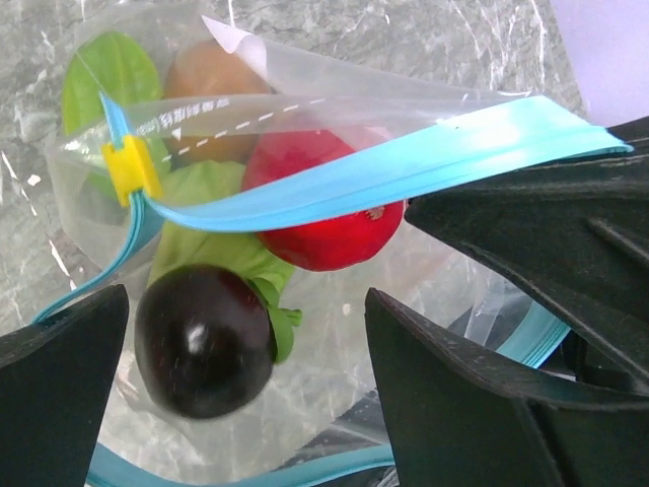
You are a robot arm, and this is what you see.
The dark purple fruit at pixel column 206, row 345 — how wide is it in reality? Tell me briefly.
Something like 5.5 cm.
